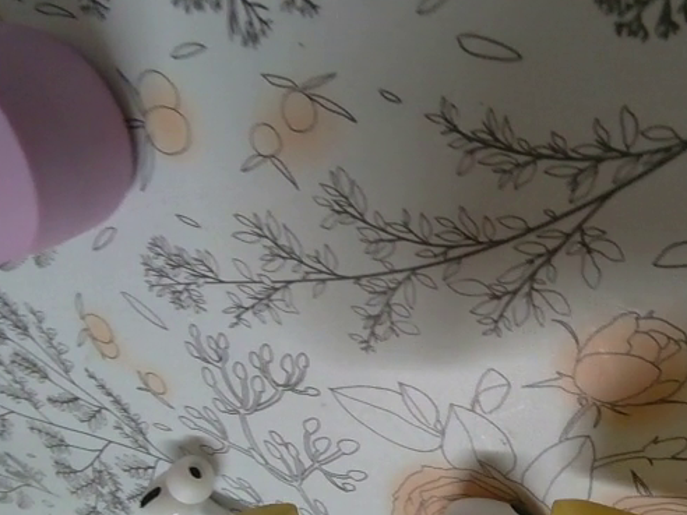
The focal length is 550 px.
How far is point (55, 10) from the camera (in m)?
0.100
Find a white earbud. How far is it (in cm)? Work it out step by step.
Location: (178, 497)
Edges: (143, 509), (214, 484)
Apparent size = sqrt((214 - 143)**2 + (509 - 484)**2) = 75 px
True size ~ 2.0 cm
Depth = focal length * true size / apparent size = 550 * 2.0 / 75 = 14.7 cm
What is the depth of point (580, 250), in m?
0.081
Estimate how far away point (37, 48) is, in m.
0.092
